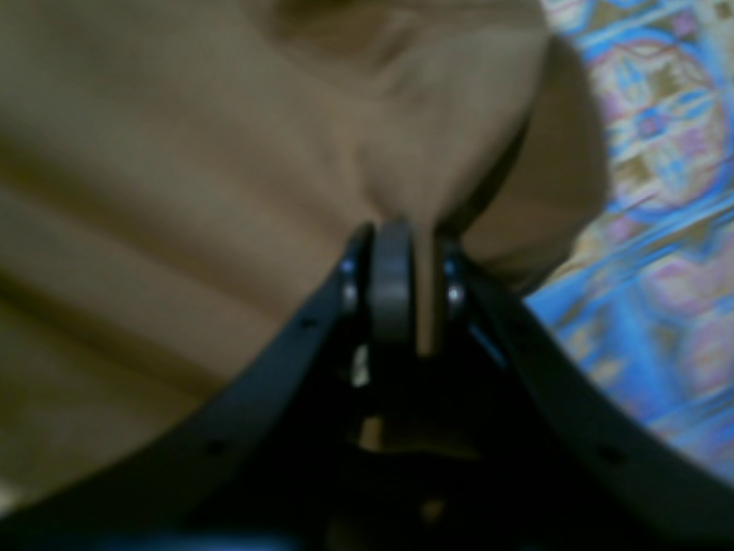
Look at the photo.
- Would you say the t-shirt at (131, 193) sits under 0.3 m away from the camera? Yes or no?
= Yes.
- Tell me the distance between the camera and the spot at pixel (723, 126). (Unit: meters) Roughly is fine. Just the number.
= 0.20
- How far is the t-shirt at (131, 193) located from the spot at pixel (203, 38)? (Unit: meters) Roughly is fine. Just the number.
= 0.06
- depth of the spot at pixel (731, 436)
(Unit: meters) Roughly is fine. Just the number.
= 0.19
